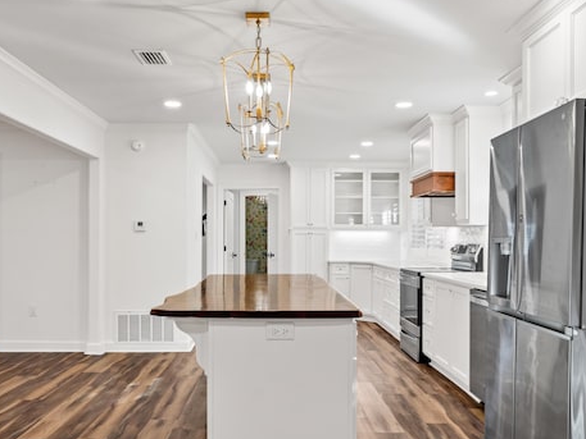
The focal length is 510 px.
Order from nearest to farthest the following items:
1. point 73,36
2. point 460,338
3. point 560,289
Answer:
point 560,289
point 73,36
point 460,338

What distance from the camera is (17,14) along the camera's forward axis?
2839mm

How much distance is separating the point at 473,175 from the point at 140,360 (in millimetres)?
3739

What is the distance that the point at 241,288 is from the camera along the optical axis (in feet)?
10.4

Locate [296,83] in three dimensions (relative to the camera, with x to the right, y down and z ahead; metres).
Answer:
(0.03, -1.12, 4.21)

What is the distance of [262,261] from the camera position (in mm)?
8709

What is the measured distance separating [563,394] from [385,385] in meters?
2.22

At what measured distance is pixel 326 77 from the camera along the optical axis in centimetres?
401

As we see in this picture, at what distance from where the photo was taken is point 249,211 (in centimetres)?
875

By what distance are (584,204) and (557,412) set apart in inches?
35.8

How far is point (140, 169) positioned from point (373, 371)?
3217mm

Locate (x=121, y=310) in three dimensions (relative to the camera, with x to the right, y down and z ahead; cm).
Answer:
(-187, 99, 542)

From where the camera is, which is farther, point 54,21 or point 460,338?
point 460,338

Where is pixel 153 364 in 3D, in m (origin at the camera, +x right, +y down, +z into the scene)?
(-1.38, 1.43, 4.90)

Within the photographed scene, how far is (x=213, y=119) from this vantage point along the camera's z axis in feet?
17.7

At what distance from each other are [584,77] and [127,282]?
4.54 metres

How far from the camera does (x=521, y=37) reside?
322cm

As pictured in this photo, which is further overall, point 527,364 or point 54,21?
point 54,21

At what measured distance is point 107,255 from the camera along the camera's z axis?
5437 millimetres

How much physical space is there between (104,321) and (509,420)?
4.20 m

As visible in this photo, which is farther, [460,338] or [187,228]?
[187,228]

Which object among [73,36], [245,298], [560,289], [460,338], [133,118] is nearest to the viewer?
[560,289]

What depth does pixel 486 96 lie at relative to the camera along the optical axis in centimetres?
456
